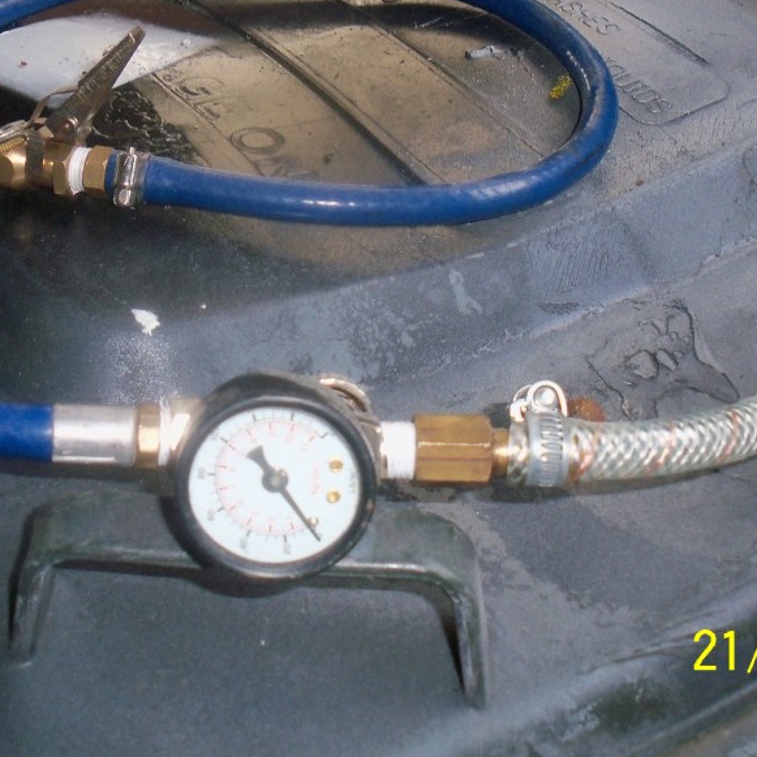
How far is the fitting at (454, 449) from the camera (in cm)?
35.8
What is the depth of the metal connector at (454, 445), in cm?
35.8
